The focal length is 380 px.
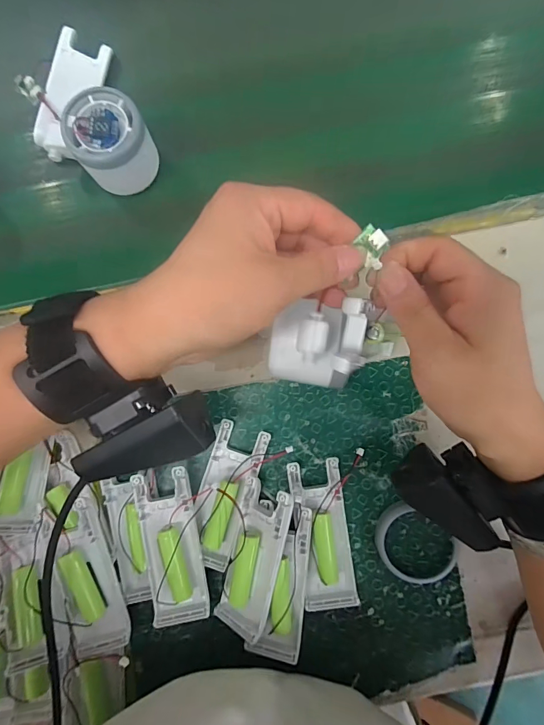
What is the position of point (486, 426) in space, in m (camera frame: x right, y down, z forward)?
(0.098, 0.029, 0.172)

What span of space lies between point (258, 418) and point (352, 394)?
0.249ft

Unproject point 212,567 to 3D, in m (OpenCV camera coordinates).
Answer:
(-0.043, 0.150, 0.277)

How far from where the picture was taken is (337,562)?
0.28m

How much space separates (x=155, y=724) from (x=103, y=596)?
9.6cm

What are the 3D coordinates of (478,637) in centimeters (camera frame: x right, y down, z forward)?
(15.3, 20.4, 28.0)

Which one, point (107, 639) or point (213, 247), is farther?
point (107, 639)

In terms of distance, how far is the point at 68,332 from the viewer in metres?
0.15

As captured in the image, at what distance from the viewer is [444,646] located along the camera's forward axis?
0.912 ft

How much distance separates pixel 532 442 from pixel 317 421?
14.7 cm

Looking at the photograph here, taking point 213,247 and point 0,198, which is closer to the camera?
point 213,247

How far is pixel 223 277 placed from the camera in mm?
158

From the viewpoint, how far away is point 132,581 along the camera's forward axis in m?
0.29

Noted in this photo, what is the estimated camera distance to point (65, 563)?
10.17 inches

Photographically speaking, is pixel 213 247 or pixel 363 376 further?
pixel 363 376

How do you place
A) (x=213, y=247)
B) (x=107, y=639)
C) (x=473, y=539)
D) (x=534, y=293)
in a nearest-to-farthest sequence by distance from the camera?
(x=213, y=247) → (x=473, y=539) → (x=107, y=639) → (x=534, y=293)

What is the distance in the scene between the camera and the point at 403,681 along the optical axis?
27.6 centimetres

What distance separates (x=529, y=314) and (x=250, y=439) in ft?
0.80

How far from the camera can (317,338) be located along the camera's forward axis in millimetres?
215

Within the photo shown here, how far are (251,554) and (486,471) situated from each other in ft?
0.54

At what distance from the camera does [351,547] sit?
28.5cm

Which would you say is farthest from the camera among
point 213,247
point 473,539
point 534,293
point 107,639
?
point 534,293

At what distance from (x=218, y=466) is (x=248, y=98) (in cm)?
33.1
